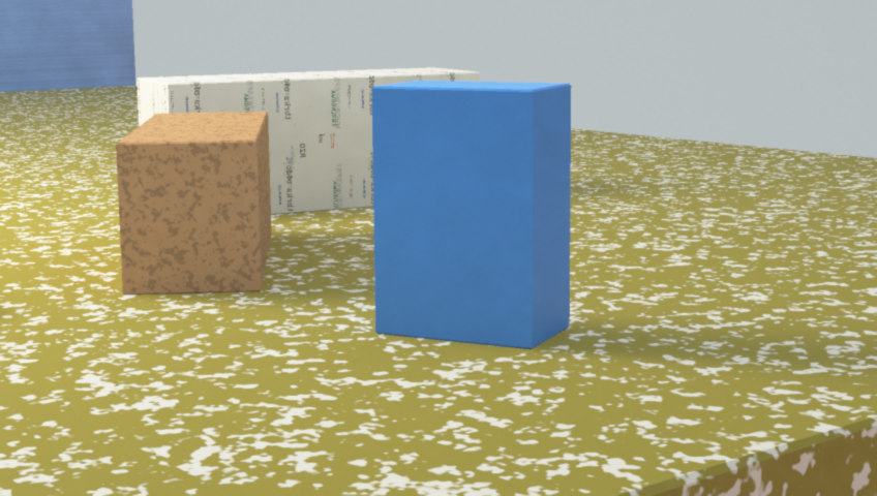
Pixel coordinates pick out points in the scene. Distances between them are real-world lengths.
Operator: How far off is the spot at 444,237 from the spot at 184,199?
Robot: About 0.146 m.
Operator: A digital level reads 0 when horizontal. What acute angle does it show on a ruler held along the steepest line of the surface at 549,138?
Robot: About 90 deg.
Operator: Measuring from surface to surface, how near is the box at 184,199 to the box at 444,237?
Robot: About 0.085 m.
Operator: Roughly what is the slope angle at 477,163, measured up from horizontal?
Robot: About 90 deg.
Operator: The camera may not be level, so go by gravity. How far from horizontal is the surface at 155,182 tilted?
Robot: About 90 deg.
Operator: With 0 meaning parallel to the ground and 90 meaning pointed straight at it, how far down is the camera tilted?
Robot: About 10 deg.
